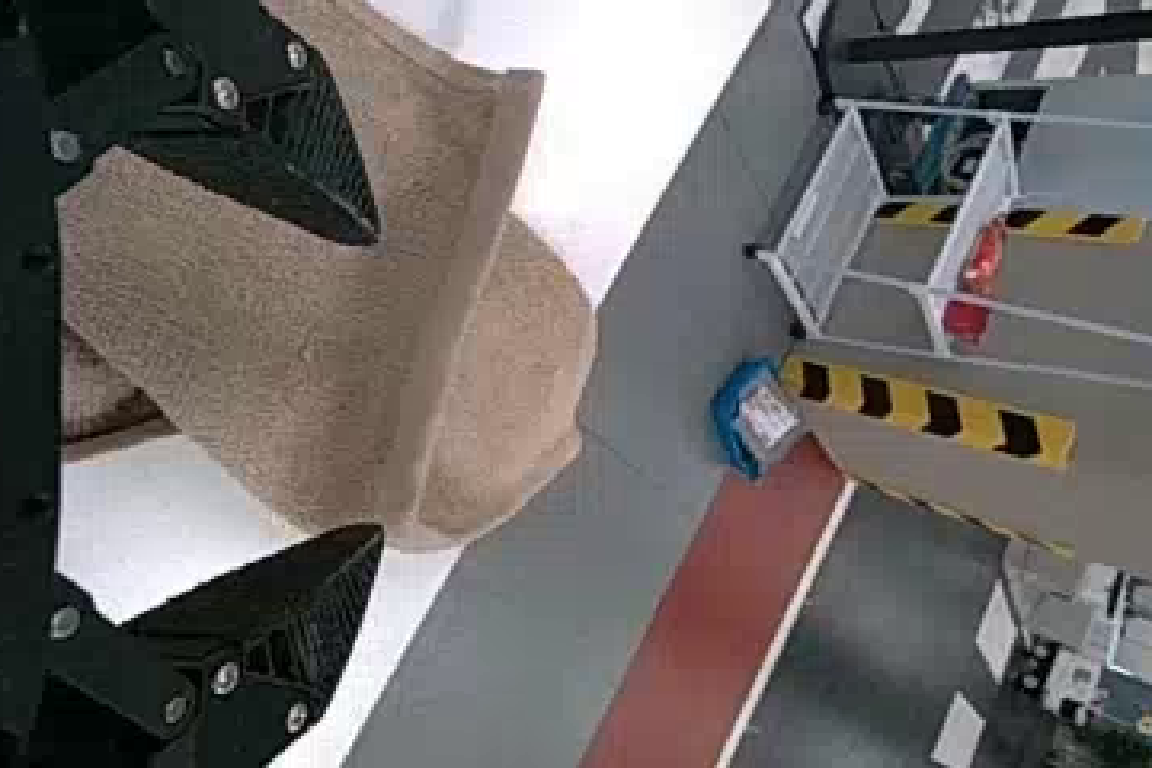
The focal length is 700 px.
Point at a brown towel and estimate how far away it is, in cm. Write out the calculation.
Location: (369, 372)
Edges: (203, 442), (533, 112)
Span in pixels = √((533 - 203)² + (442 - 112)²) = 467 px
Physical span ≈ 14.9 cm
Distance from the camera = focal length × physical span / span in pixels = 700 × 14.9 / 467 = 22.3 cm
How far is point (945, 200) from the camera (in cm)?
211.4
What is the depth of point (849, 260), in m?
2.151
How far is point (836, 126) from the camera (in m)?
2.036
